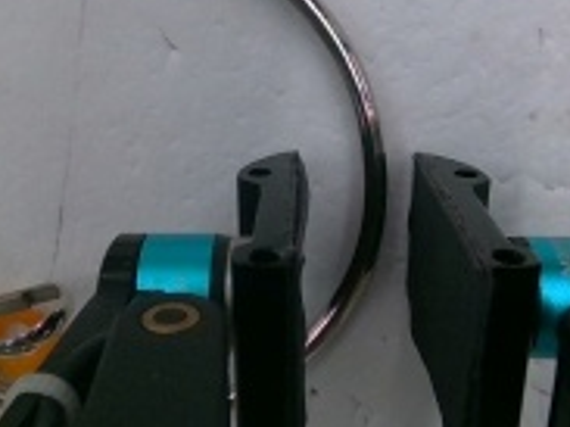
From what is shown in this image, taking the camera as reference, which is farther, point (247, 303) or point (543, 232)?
point (543, 232)

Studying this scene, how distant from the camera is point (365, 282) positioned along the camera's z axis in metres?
0.110

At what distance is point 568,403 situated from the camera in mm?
68

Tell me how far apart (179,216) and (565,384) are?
2.54 inches

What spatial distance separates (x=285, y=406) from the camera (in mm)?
76

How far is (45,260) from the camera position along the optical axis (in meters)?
0.114

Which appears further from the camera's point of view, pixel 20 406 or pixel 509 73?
pixel 509 73

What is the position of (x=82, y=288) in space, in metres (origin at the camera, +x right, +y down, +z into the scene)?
(-0.034, 0.013, 0.115)

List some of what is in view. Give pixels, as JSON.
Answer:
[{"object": "metal ring", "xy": [365, 138]}]

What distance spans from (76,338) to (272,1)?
0.057m

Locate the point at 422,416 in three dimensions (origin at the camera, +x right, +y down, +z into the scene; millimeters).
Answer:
(24, 35, 119)

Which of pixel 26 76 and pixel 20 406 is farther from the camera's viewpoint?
pixel 26 76

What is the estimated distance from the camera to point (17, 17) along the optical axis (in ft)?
0.338

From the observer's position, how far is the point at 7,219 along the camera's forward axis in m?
0.112

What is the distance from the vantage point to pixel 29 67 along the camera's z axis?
10.5 centimetres

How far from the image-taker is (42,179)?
110mm

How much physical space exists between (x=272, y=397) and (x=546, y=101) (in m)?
0.062

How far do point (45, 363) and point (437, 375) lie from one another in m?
0.047
